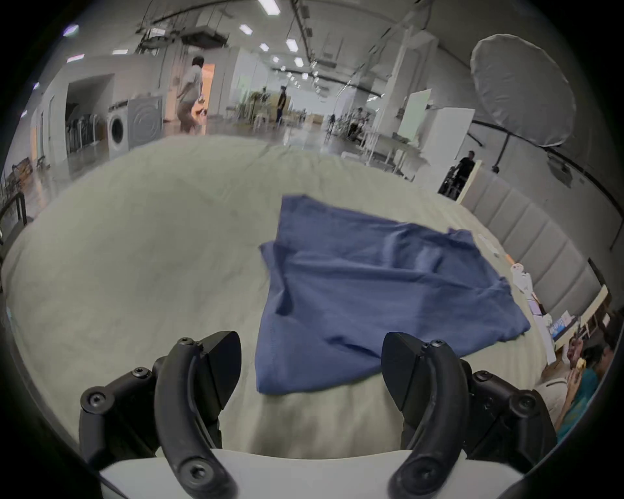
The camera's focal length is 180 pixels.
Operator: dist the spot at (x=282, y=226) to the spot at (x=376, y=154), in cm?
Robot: 584.3 cm
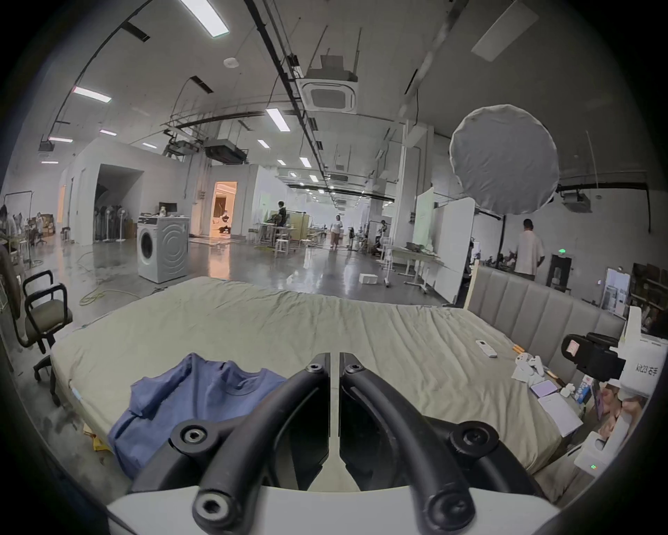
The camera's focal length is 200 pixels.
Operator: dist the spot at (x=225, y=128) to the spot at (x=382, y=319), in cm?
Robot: 876.5 cm
